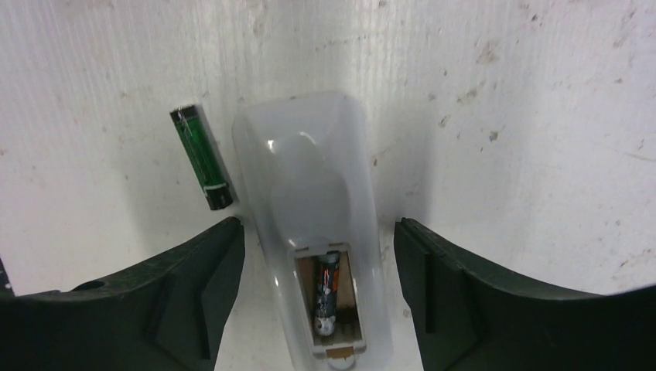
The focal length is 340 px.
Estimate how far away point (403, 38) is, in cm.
12.6
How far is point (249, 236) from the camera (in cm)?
15.3
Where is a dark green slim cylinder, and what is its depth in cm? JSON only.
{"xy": [185, 116], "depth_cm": 12.7}
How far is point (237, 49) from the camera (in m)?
0.13
